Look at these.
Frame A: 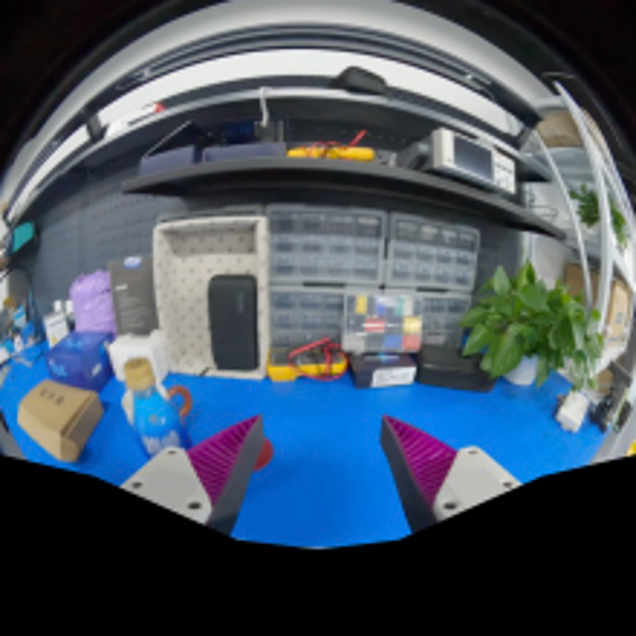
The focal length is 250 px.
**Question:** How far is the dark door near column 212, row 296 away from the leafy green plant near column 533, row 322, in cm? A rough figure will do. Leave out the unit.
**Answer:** 71

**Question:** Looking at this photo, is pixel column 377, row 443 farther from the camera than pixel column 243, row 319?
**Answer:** No

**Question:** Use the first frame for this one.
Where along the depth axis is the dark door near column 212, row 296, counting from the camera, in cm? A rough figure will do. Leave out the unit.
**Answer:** 49

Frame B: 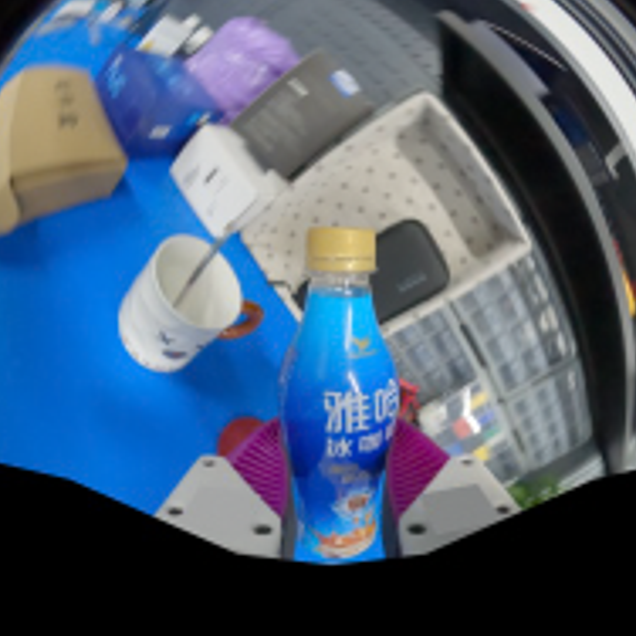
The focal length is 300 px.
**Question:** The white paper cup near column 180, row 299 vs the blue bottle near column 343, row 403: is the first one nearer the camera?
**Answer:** No

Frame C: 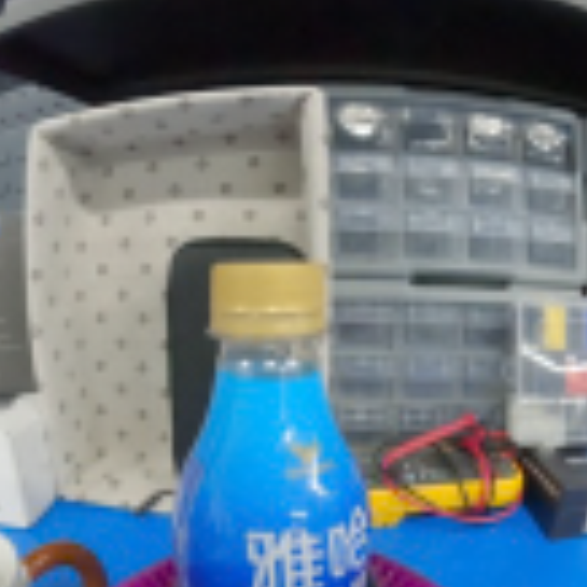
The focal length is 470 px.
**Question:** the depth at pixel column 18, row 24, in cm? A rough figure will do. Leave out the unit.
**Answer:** 30

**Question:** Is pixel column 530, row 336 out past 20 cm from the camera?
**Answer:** Yes

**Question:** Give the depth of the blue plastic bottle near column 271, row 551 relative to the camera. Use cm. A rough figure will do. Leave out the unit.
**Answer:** 9

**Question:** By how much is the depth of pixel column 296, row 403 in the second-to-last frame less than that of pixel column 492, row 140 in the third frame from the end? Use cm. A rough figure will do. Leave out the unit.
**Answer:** 28

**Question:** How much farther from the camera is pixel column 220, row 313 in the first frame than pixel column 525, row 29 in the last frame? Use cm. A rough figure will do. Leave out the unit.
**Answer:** 16

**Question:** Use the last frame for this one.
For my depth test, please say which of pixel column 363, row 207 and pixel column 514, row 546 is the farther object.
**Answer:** pixel column 363, row 207

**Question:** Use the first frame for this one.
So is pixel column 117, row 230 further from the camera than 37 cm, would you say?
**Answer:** Yes

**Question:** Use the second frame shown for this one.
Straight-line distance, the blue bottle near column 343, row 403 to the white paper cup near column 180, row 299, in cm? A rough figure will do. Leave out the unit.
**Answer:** 19

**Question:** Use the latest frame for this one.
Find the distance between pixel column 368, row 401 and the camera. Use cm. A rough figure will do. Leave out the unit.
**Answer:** 45

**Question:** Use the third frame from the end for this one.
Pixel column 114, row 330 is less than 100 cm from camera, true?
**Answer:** Yes

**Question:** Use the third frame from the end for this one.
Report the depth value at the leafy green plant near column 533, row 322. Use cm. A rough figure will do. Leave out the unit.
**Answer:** 41

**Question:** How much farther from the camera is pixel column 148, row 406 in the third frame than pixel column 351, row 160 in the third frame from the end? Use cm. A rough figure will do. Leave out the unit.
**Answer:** 7

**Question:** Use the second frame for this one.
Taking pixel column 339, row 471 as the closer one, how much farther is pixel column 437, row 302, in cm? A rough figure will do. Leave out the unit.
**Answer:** 27

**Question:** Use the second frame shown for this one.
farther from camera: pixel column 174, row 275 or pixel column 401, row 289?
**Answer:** pixel column 401, row 289

